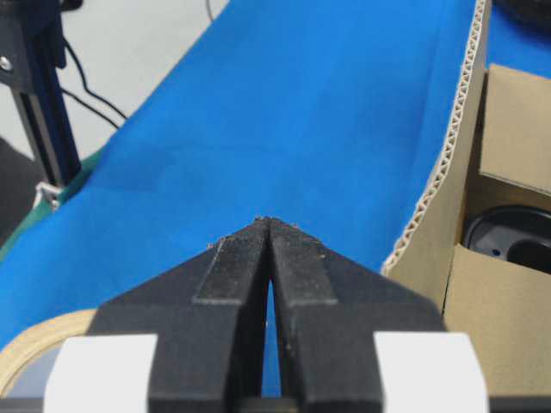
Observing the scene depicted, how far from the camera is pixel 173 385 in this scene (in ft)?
0.255

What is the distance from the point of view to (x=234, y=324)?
0.284ft

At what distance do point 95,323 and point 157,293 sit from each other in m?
0.015

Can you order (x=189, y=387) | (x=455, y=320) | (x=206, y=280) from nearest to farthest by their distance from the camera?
1. (x=189, y=387)
2. (x=206, y=280)
3. (x=455, y=320)

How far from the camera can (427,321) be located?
88mm

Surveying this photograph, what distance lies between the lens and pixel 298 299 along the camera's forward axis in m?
0.097

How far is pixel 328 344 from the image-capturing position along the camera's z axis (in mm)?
84

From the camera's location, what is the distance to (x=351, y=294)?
0.329 feet

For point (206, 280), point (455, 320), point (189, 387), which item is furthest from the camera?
point (455, 320)

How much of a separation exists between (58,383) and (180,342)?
0.018m

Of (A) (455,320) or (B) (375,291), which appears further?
(A) (455,320)

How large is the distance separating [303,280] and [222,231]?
288mm

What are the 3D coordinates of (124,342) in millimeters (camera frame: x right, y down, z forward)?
(-22, 19, 84)

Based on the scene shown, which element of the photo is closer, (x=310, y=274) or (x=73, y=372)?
(x=73, y=372)

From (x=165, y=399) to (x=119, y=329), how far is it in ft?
0.052

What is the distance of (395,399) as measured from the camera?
0.258 feet

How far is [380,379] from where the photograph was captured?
0.079 metres

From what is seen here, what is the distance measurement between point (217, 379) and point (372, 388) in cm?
2.2

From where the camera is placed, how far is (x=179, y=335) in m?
0.086

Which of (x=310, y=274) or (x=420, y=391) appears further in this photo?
(x=310, y=274)

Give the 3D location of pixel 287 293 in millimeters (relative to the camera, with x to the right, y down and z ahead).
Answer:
(3, 14, 101)

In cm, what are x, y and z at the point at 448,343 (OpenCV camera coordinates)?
(2.6, 1.9, 8.1)

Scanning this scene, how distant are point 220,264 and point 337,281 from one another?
0.086ft
